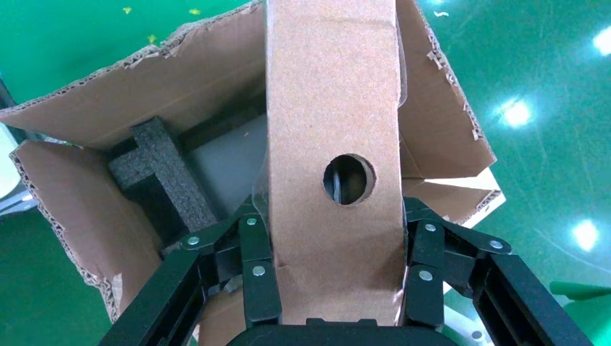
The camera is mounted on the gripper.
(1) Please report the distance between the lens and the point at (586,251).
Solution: Approximately 66 cm
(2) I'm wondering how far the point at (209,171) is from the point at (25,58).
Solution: Approximately 29 cm
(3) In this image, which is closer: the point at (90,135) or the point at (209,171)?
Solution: The point at (90,135)
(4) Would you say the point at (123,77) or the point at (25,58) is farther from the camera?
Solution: The point at (25,58)
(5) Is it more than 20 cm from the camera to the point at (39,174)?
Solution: Yes
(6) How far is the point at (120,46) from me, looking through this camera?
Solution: Approximately 47 cm
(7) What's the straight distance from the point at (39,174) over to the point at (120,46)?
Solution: Approximately 28 cm
